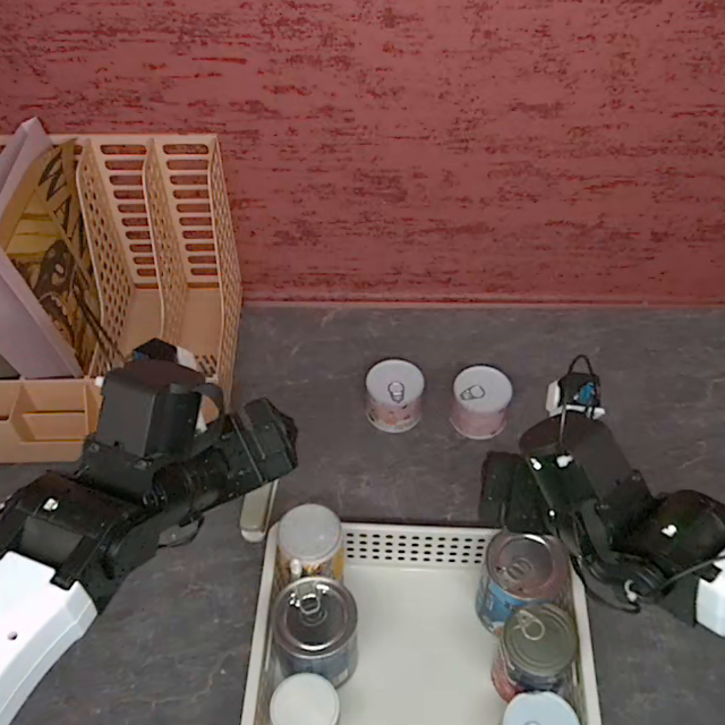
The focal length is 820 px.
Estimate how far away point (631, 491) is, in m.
0.61
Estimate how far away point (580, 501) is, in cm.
61.2
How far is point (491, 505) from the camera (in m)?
0.75
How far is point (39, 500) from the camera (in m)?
0.51
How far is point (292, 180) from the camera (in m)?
1.10
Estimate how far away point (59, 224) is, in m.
1.03
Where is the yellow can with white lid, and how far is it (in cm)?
(309, 536), 83.2 cm
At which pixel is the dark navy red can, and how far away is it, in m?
(539, 650), 0.801 m
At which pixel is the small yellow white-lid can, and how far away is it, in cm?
(304, 710), 78.9 cm
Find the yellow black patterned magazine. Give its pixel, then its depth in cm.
(48, 230), 101.5 cm
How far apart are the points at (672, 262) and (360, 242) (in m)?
0.46
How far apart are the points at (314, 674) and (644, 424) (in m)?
0.57
